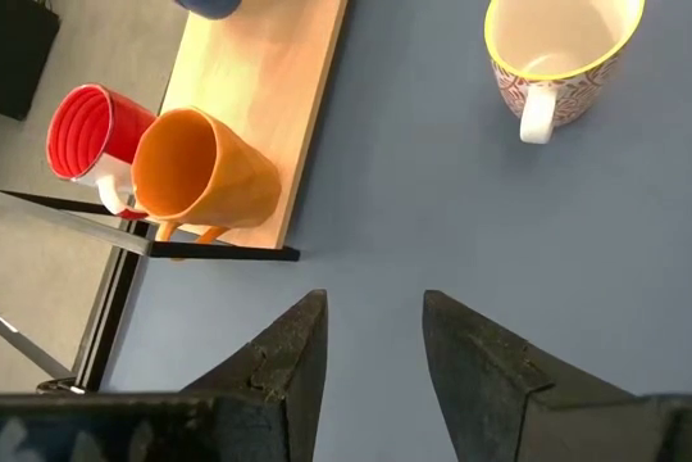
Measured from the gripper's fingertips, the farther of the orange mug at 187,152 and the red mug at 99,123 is the red mug.
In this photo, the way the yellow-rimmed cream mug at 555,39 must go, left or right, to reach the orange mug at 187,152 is left.
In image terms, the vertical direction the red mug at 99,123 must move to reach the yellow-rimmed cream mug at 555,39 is up.
